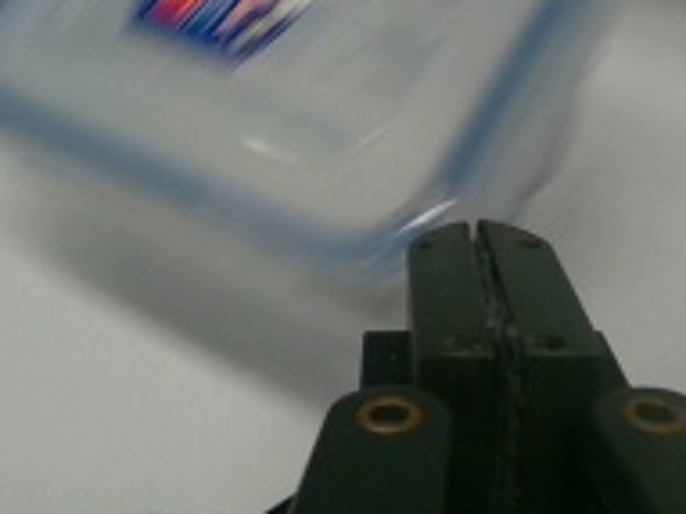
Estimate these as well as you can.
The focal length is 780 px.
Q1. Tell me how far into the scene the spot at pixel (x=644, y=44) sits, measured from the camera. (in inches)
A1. 7.2 in

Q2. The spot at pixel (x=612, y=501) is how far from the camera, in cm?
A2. 6.1 cm

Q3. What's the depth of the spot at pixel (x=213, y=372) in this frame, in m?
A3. 0.177 m

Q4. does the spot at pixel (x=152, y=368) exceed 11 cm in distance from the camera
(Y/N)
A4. Y

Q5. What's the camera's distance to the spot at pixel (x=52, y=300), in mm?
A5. 199 mm

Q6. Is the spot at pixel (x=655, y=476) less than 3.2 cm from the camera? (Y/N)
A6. N

